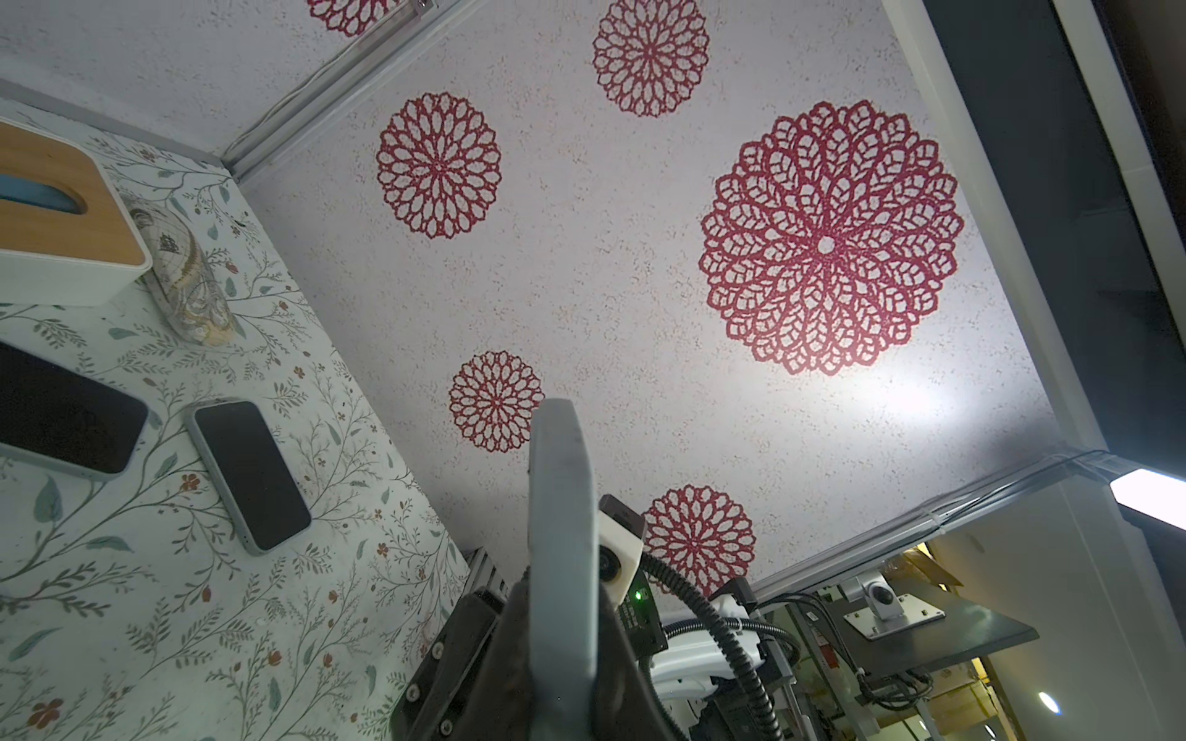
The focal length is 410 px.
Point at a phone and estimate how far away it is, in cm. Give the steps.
Position in the image: (228, 428)
Opposite edges: (215, 402), (282, 541)
Apparent size = √((282 - 215)² + (541 - 402)²) = 154 px
Actual size ≈ 14.8 cm
Depth = focal length · actual size / apparent size = 410 · 14.8 / 154 = 39.4 cm
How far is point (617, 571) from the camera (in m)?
0.211
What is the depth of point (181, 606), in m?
0.322
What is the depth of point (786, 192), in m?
0.635
